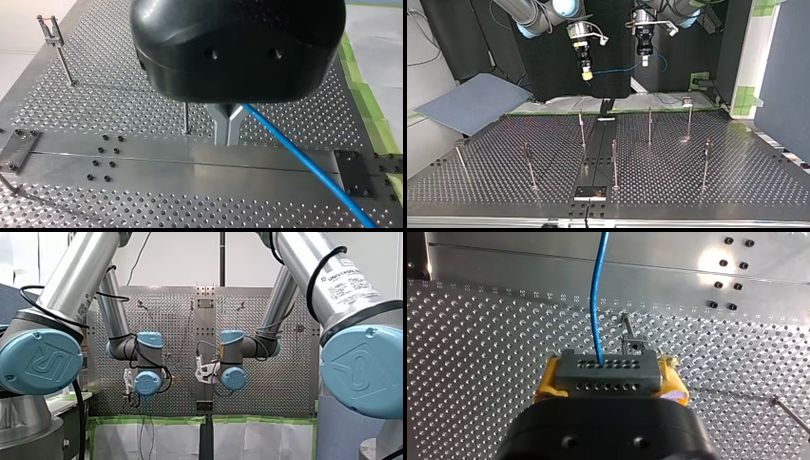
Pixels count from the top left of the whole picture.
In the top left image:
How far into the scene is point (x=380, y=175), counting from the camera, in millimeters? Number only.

533

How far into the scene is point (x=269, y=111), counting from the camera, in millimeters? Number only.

637

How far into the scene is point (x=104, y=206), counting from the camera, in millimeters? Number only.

479

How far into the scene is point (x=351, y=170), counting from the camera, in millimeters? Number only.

534

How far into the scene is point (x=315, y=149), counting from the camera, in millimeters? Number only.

570

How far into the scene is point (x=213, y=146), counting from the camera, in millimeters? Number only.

568

